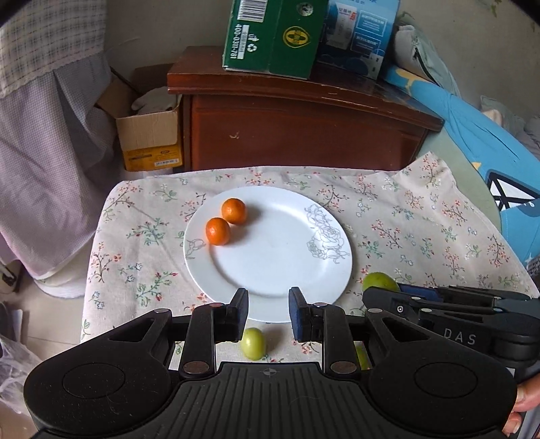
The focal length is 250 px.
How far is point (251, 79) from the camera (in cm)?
27.7
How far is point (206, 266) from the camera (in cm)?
27.1
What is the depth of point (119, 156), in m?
0.47
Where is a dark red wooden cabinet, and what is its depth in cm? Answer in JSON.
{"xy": [297, 128], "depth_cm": 36.7}
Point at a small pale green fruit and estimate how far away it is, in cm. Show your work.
Position in the image: (253, 342)
Edges: (240, 346), (265, 342)
Size in pixels = sqrt((265 - 240)^2 + (346 - 342)^2) = 25 px
True size ≈ 2.3 cm
Depth = focal length * true size / size in pixels = 250 * 2.3 / 25 = 23.0 cm
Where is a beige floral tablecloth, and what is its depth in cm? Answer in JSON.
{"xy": [421, 216], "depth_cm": 42.0}
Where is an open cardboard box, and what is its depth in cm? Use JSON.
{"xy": [148, 134], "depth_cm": 42.5}
